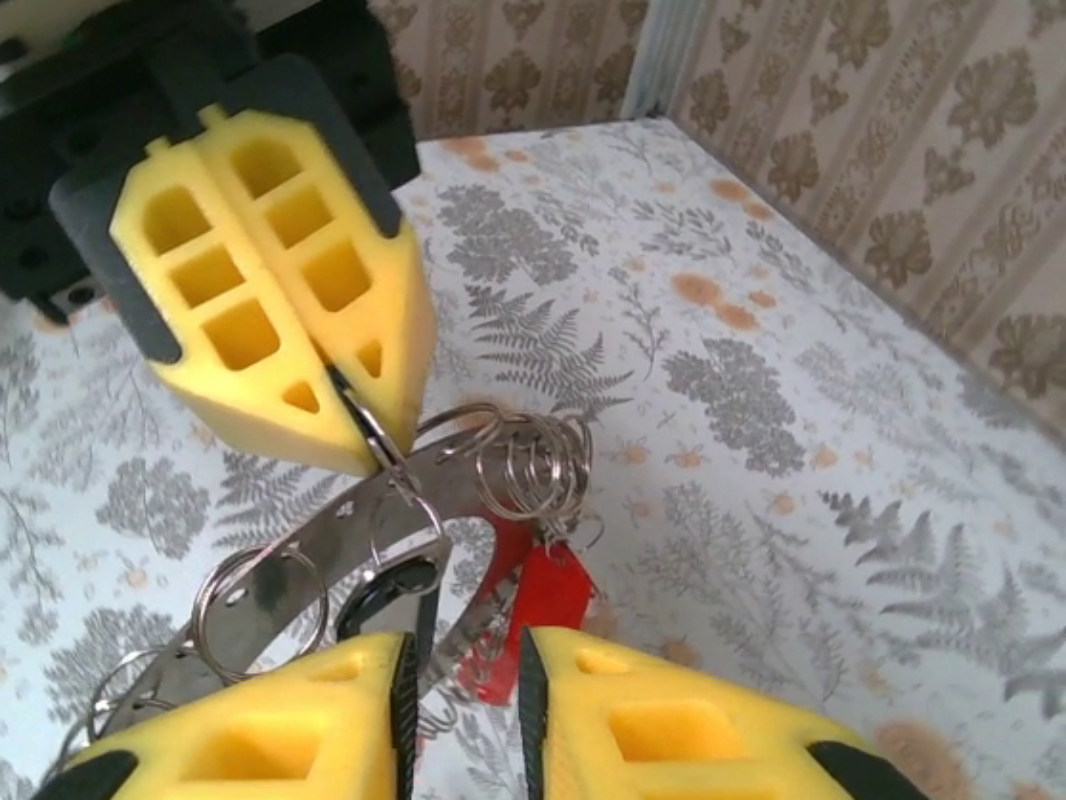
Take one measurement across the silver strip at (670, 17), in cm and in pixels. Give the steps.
True span ≈ 6.1 cm
Edges: (648, 11), (702, 26)
Span in the image = √((702 - 648)² + (26 - 11)²) = 56 px
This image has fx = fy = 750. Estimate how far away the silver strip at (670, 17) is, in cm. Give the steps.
Distance from the camera = focal length · true span / span in the image = 750 · 6.1 / 56 = 81.7 cm
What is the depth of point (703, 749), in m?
0.07
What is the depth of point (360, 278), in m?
0.14
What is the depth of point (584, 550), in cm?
42.3
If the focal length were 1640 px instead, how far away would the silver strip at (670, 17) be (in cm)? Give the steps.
Distance from the camera = focal length · true span / span in the image = 1640 · 6.1 / 56 = 178.6 cm
